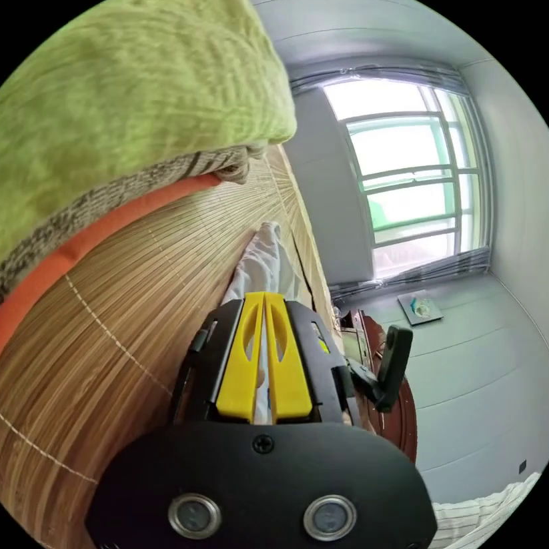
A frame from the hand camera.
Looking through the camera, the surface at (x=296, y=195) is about 1.715m away.
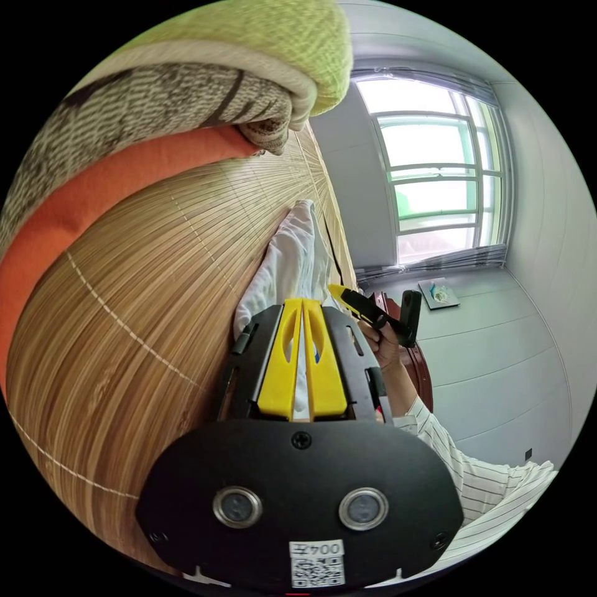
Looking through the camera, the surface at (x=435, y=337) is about 2.414m away.
